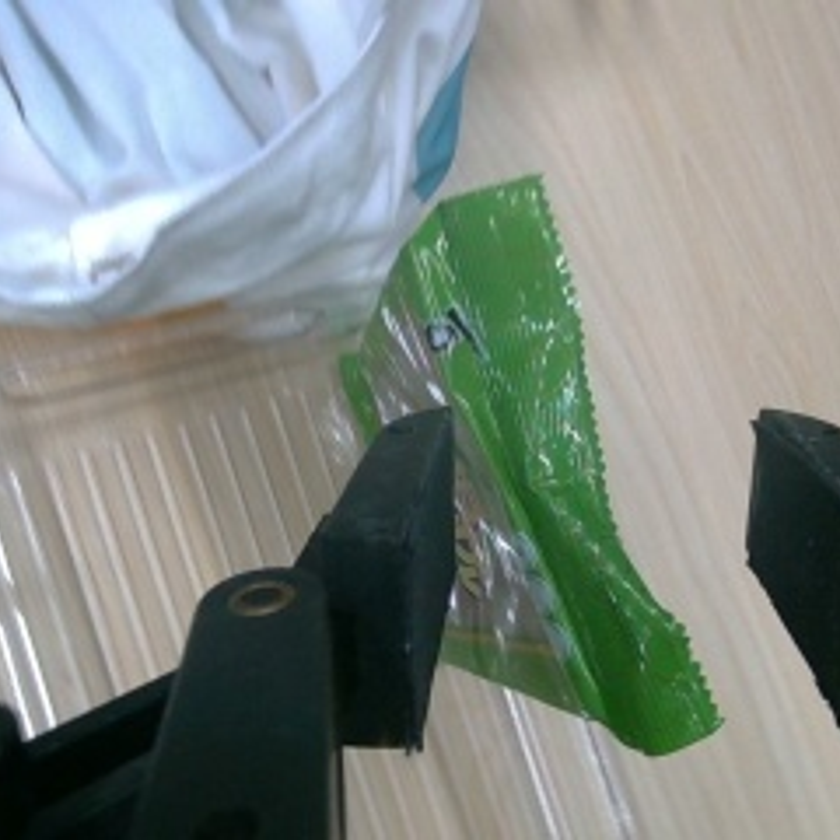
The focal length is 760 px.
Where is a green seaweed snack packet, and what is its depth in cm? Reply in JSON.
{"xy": [561, 631], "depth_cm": 15.0}
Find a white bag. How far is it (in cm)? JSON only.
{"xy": [82, 162], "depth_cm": 24.4}
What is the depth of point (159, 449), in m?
0.256
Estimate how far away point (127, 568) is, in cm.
24.8
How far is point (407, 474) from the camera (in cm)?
8.2
